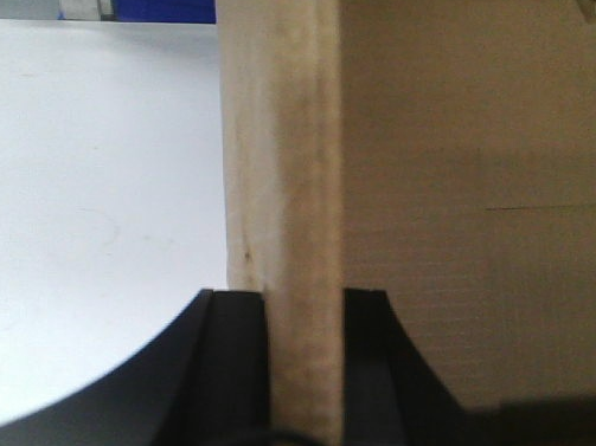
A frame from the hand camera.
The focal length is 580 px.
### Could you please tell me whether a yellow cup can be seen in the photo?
No, there isn't one.

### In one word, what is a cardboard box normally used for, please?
Storage

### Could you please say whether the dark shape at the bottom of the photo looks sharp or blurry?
Rather blurry

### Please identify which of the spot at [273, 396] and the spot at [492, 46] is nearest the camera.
the spot at [273, 396]

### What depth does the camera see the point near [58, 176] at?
~59.0 centimeters

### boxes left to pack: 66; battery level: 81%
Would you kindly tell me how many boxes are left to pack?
66 boxes

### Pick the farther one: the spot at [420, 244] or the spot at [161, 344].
the spot at [420, 244]

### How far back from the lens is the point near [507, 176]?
~33.9 centimeters

